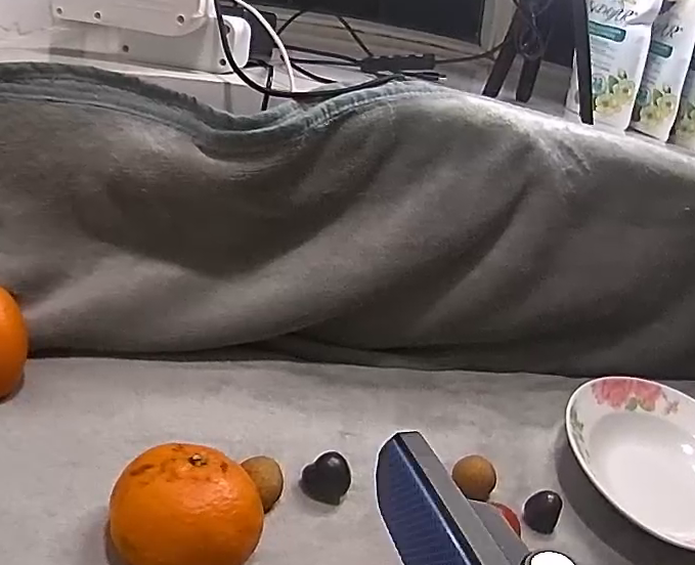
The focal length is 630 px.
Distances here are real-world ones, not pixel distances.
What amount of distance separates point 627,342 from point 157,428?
40.3cm

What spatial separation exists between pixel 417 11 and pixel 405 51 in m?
0.088

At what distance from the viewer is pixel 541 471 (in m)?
0.399

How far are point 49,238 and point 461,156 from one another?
0.947 ft

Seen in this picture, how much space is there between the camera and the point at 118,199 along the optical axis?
38.8 cm

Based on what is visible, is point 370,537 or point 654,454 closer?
point 370,537

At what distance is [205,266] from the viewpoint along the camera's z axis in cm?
42.0

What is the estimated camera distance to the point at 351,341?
0.469 m

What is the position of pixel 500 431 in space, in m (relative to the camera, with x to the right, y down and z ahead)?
(0.111, 0.102, 0.428)

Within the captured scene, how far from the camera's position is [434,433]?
0.411 m

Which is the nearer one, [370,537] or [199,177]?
[370,537]

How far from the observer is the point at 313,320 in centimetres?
43.3

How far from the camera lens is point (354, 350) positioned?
47.6cm

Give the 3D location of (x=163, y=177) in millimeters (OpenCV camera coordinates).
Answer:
(-114, -66, 378)

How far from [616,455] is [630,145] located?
230 mm

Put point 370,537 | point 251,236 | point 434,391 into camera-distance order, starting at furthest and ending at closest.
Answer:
point 434,391 → point 251,236 → point 370,537

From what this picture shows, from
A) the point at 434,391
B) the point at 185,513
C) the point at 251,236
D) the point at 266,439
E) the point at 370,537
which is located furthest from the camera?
the point at 434,391

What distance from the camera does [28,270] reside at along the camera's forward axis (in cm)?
38.1

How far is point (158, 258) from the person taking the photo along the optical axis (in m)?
0.414

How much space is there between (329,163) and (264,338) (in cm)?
12.7

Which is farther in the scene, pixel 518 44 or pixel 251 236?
pixel 518 44

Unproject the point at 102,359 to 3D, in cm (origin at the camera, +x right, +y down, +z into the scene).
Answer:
(-16.4, 5.3, 40.1)

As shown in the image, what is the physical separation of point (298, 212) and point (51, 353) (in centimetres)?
19.5
